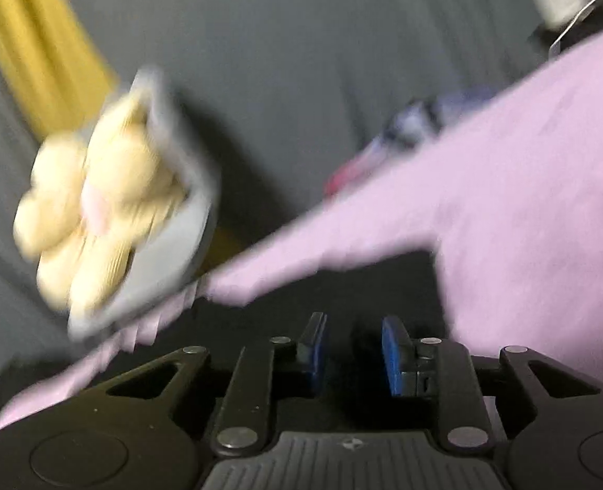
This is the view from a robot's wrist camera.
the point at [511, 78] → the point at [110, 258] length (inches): 45.4
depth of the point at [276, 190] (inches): 39.9
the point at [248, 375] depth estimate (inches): 3.2
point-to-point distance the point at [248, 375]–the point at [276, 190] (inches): 37.3
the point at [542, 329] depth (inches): 6.2
